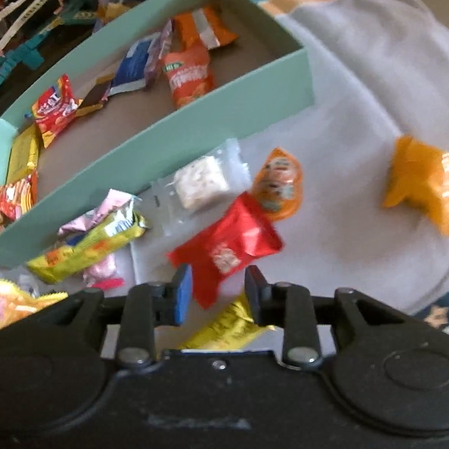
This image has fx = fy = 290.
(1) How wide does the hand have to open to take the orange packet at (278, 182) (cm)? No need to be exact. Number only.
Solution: 4
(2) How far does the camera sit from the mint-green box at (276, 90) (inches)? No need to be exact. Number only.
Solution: 8
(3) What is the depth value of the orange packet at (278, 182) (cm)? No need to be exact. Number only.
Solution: 19
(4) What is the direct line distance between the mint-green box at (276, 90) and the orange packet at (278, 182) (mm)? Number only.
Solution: 71
